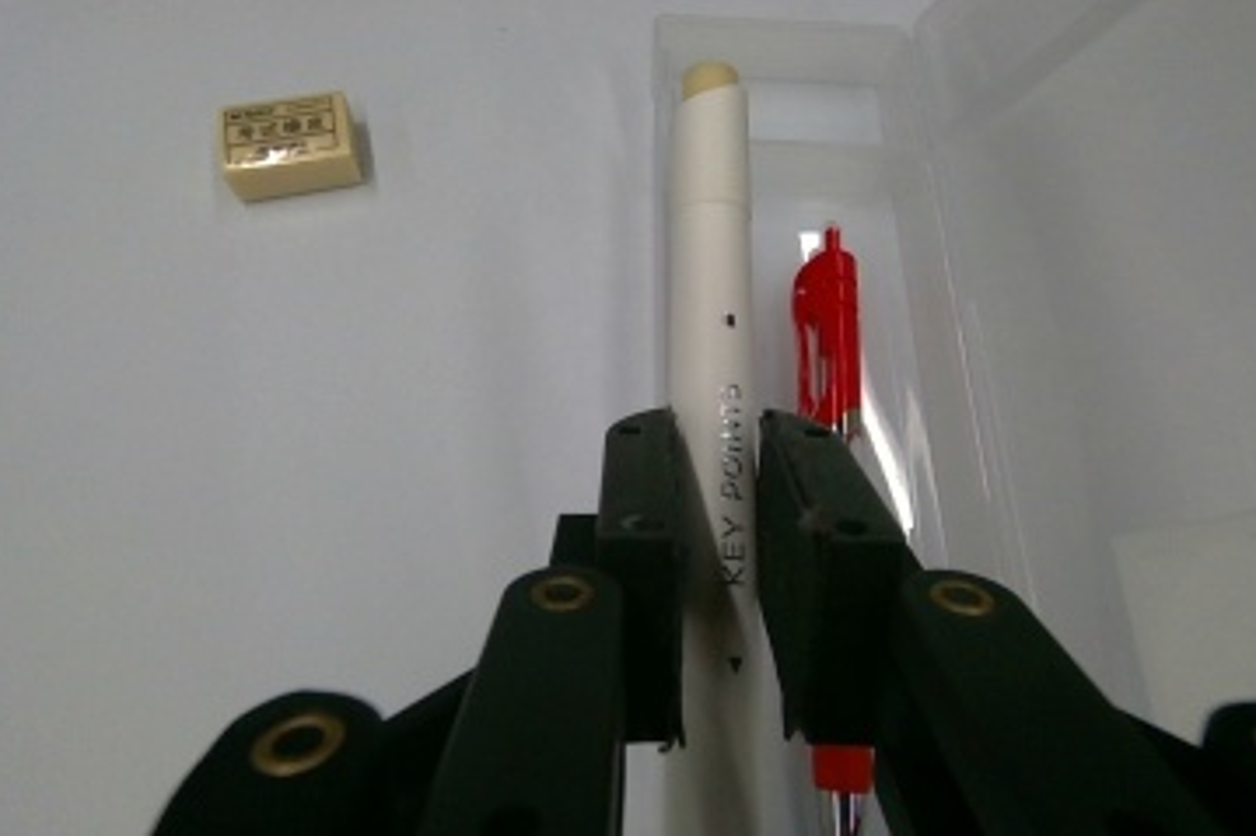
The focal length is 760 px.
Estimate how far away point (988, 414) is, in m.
0.191
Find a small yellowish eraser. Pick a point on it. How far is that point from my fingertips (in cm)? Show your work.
Where the fingertips would meet: pixel (699, 460), depth ≈ 11.2 cm
Small yellowish eraser: pixel (288, 138), depth ≈ 19.5 cm
Ahead = object depth - fingertip depth = 19.5 - 11.2 = 8.3 cm
Right of the fingertips ≈ -9.9 cm
Down from the fingertips ≈ -7.8 cm
Straight-line distance = sqrt(ahead^2 + right^2 + down^2) = sqrt(8.3^2 + (-9.9)^2 + (-7.8)^2) = 15.1 cm
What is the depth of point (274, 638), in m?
0.163
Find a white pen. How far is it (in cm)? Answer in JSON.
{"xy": [715, 767], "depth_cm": 8.1}
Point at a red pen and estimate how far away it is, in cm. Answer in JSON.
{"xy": [823, 306], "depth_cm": 18.8}
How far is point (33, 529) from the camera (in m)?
0.169
